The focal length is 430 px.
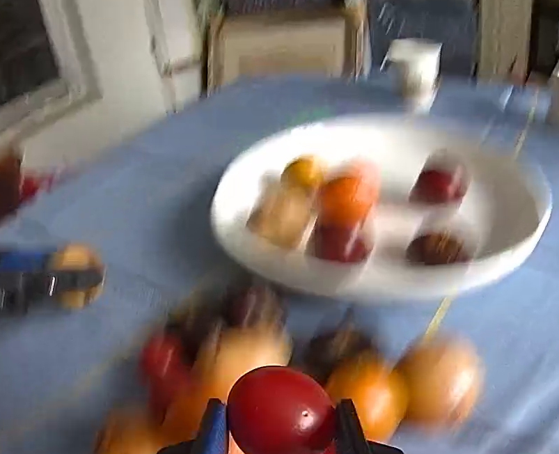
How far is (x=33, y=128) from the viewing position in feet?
4.057

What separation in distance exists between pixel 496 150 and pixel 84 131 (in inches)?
54.36

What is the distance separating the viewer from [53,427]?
20.8cm

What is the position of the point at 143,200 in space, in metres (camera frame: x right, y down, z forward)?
(-0.146, -0.032, 0.447)

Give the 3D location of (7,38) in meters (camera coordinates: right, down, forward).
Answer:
(-0.919, -0.697, 1.161)

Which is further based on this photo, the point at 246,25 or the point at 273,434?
the point at 246,25

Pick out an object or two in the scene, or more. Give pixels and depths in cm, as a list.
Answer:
- red tomato [282,418]: 10.5 cm

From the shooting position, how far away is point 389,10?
1331 millimetres

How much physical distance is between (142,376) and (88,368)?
0.044 metres

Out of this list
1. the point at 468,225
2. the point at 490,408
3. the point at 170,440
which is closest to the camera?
the point at 170,440

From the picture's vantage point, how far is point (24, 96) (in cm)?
125.8

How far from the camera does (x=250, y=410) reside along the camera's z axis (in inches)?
4.25

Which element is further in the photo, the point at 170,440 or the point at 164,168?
the point at 164,168

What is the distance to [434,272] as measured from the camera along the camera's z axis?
253 mm

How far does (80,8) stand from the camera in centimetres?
124.7

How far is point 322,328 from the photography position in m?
0.253

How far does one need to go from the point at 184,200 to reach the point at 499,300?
308mm

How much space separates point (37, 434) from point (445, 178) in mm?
329
